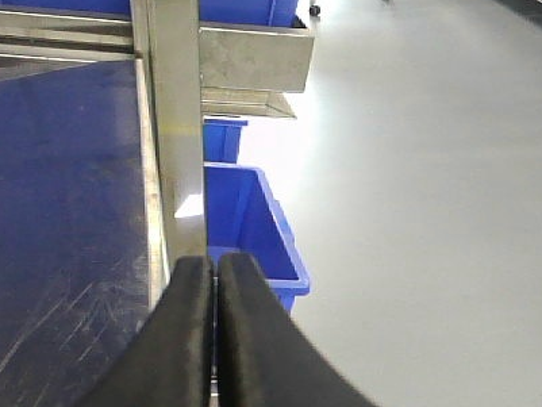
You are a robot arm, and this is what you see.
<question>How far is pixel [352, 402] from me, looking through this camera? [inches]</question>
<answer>3.0 inches</answer>
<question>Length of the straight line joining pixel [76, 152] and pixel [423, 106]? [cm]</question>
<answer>200.3 centimeters</answer>
